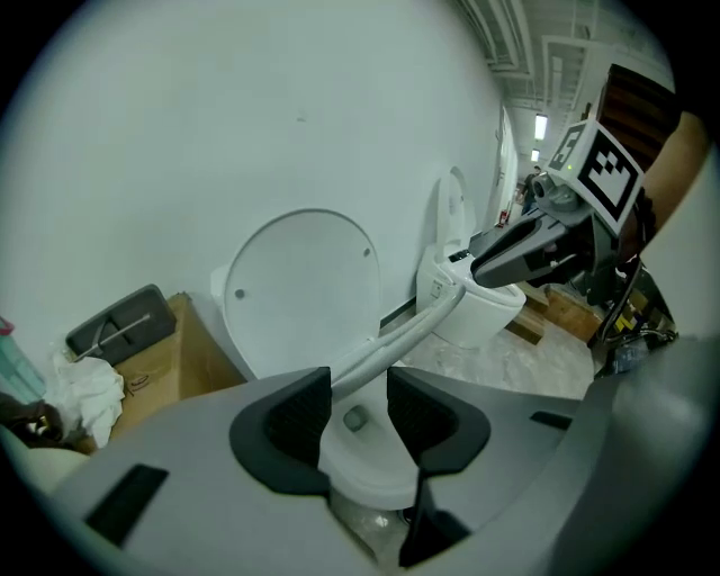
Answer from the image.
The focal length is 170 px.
Camera distance of the spot at (397, 172)?
A. 0.168 m
B. 0.333 m
C. 0.084 m
D. 0.662 m
Answer: D.
Tell me the distance between the camera and the spot at (428, 224).
A. 0.305 m
B. 0.167 m
C. 0.556 m
D. 1.015 m
Answer: D.
From this vantage point, how far off is the spot at (297, 350)?
A. 0.743 m
B. 0.364 m
Answer: B.
How far does the camera sit from the spot at (257, 330)?
A. 0.159 m
B. 0.284 m
Answer: B.
Is it the spot at (354, 192) or the spot at (231, 335) that's closer to the camera?
A. the spot at (354, 192)
B. the spot at (231, 335)
Answer: B.
Tell me the distance from the viewpoint to the spot at (502, 335).
A. 1.076 m
B. 1.973 m
Answer: A.
